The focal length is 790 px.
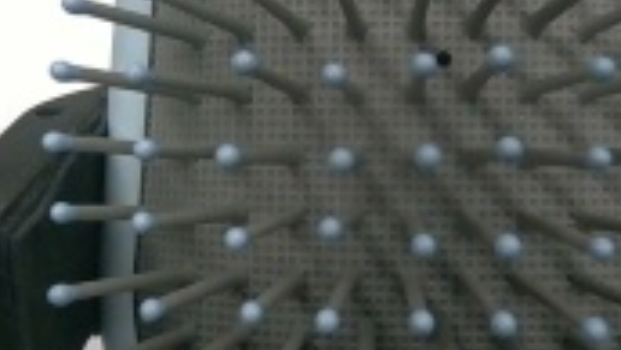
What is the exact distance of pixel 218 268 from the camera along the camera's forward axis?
3.53 inches

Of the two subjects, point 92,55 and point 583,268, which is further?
point 92,55

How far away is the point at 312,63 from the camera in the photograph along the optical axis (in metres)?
0.088

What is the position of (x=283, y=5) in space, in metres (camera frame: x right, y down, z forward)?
(-0.003, -0.018, 0.083)

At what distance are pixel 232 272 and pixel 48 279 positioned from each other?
0.062ft

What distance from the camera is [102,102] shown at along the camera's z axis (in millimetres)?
95

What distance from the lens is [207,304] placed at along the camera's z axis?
0.090 meters

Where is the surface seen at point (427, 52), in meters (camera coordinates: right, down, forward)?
(0.013, -0.014, 0.086)

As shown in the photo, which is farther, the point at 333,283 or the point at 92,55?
the point at 92,55

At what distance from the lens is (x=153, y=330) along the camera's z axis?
9.0 centimetres

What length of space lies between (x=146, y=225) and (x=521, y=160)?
0.039 m

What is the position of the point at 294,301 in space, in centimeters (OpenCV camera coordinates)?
(-0.2, 1.4, 8.9)

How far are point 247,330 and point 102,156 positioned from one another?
0.025 meters

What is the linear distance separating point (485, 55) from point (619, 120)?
17 mm

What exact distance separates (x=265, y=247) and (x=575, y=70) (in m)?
0.040

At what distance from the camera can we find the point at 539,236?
0.087 metres

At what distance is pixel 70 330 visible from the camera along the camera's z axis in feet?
0.276

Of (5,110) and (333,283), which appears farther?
(5,110)

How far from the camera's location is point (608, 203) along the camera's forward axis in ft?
0.285

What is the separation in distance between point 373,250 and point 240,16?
0.031 m

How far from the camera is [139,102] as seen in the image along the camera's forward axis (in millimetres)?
89
